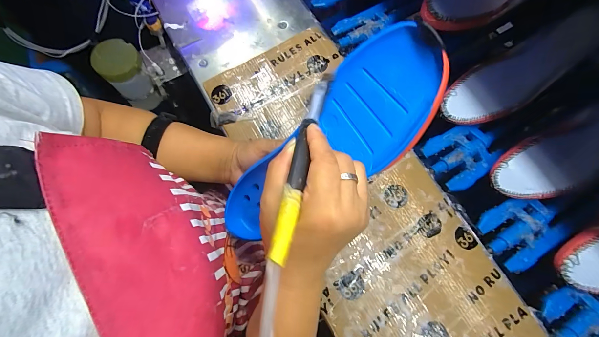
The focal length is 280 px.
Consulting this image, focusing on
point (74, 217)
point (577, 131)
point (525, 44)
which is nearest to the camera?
point (74, 217)

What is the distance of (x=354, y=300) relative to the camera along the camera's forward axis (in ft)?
1.219

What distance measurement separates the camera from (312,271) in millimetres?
211

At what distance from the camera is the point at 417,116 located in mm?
244

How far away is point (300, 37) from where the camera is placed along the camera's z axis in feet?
1.587

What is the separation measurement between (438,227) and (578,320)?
0.767 ft

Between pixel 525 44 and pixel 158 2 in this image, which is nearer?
pixel 525 44

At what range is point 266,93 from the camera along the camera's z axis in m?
0.461

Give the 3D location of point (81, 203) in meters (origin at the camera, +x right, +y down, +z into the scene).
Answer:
(-0.142, 0.023, 0.183)

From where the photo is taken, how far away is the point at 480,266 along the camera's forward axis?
0.382m

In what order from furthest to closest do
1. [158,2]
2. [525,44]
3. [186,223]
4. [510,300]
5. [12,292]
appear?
[158,2], [525,44], [510,300], [186,223], [12,292]

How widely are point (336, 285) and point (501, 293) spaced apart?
21.8cm

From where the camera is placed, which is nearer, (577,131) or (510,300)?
(510,300)

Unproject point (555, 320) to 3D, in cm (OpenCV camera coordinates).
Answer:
(37.0, 22.0, 40.6)

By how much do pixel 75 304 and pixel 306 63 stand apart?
0.425m

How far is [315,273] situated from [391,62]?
0.615ft

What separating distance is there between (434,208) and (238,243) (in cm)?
27.9

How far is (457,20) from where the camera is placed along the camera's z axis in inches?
16.84

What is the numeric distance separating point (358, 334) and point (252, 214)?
0.687ft

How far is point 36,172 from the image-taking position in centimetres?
16.9

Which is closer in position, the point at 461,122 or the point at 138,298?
the point at 138,298

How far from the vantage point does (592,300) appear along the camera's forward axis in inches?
15.84

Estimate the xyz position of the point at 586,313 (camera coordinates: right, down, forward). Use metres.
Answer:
(0.405, 0.204, 0.397)
